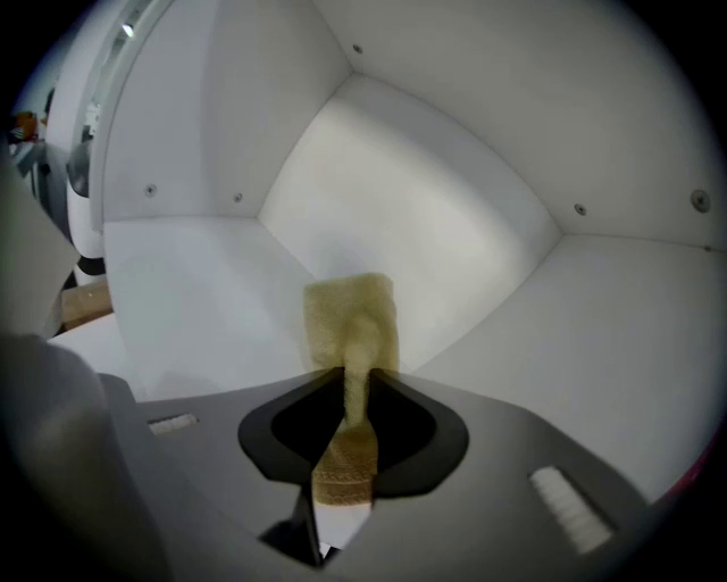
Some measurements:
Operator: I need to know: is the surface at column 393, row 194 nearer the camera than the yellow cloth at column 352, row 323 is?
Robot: Nope.
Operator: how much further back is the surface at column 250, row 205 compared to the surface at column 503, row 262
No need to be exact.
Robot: Approximately 7 cm.
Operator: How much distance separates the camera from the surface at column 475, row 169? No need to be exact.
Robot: Approximately 16 cm.
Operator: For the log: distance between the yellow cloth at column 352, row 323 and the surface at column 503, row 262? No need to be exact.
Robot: Approximately 20 cm.
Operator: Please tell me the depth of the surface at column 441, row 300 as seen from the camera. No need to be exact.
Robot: Approximately 22 cm.
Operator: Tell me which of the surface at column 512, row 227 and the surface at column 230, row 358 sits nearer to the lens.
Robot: The surface at column 230, row 358.
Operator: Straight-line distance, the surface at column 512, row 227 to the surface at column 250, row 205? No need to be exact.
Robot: Approximately 39 cm.
